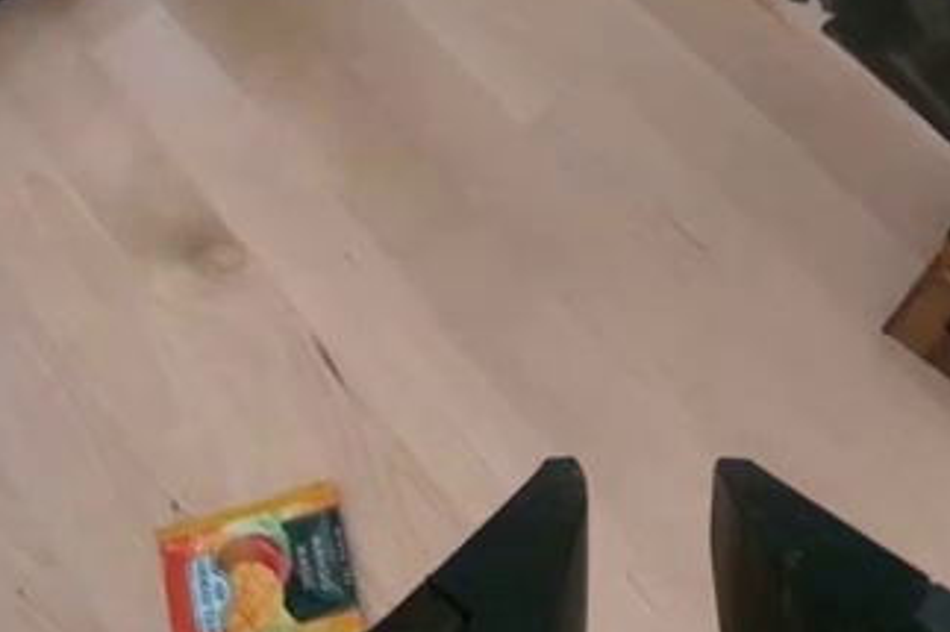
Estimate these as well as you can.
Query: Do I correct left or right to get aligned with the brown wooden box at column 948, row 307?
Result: right
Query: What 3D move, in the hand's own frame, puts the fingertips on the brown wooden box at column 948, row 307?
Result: right by 138 mm, down by 66 mm, forward by 269 mm
